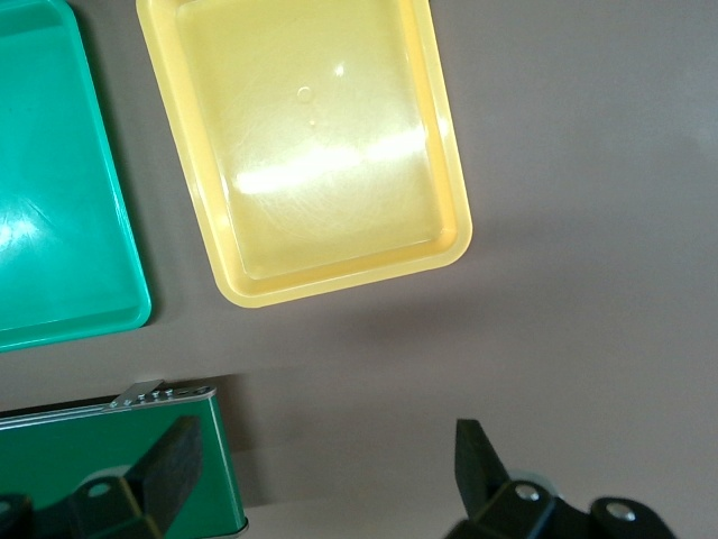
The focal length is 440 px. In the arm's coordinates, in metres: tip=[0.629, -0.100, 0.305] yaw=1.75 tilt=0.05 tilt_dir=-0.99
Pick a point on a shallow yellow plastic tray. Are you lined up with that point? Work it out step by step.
Shallow yellow plastic tray: at (307, 106)
Spot straight below the gripper: (361, 288)
Error right in the picture ~ -0.052 m
Error up in the picture ~ 0.188 m
Picture right, in the arm's axes = (cos(yaw), sin(yaw)) = (cos(1.75), sin(1.75)) = (-0.178, 0.984)
Picture up, in the arm's axes = (-sin(yaw), cos(yaw)) = (-0.984, -0.178)
Move = error right * picture right + error up * picture up = -0.052 * (-0.178, 0.984) + 0.188 * (-0.984, -0.178) = (-0.176, -0.085) m
New position = tip + move = (0.629, -0.100) + (-0.176, -0.085) = (0.453, -0.185) m
Distance to move = sqrt((-0.176)**2 + (-0.085)**2) = 0.195 m
Lined up (within 0.02 m)? 0.195 >= 0.02, so no
